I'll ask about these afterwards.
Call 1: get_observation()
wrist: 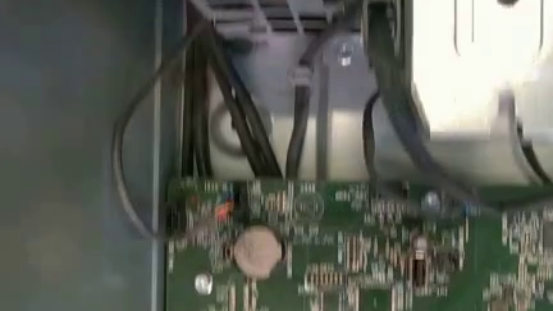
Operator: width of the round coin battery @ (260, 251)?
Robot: 0.022 meters
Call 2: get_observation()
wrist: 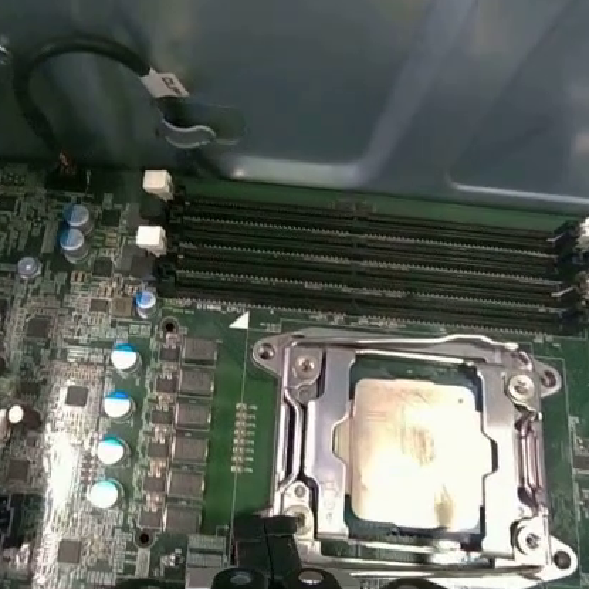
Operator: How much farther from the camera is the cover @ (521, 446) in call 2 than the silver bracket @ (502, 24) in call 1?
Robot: 0.046 meters
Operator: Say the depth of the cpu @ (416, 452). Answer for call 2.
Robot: 0.170 meters
